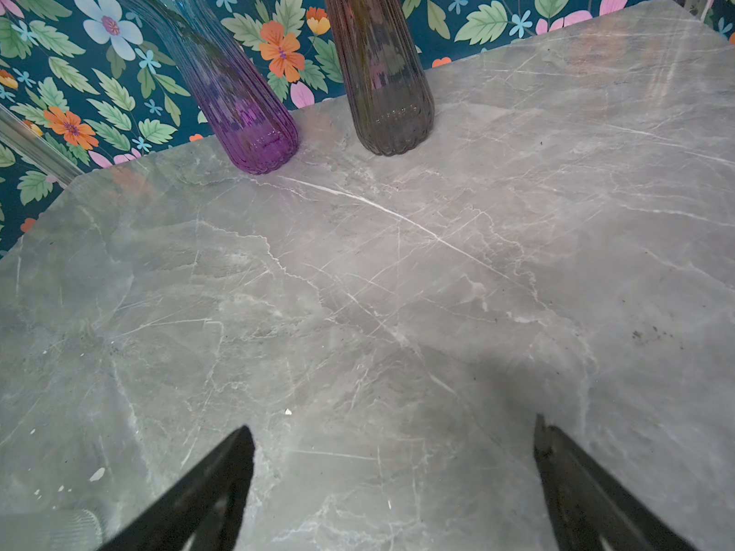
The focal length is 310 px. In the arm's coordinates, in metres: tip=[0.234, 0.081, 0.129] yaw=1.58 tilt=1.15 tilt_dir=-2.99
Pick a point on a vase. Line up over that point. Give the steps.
Vase: pixel (384, 77)
Going straight down, the gripper lands at: (453, 481)
Offset right in the image ≈ -0.019 m
Offset up in the image ≈ 0.330 m
Image right, in the arm's axes = (cos(yaw), sin(yaw)) = (cos(1.58), sin(1.58)) = (-0.009, 1.000)
Image up, in the arm's axes = (-sin(yaw), cos(yaw)) = (-1.000, -0.009)
Move = offset right * image right + offset up * image up = -0.019 * (-0.009, 1.000) + 0.330 * (-1.000, -0.009) = (-0.330, -0.022) m
Goal = tip + move = (0.234, 0.081) + (-0.330, -0.022) = (-0.096, 0.059) m
Length of the move = sqrt((-0.330)^2 + (-0.022)^2) = 0.331 m
Lined up before moving (within 0.02 m)? 0.331 >= 0.02, so no
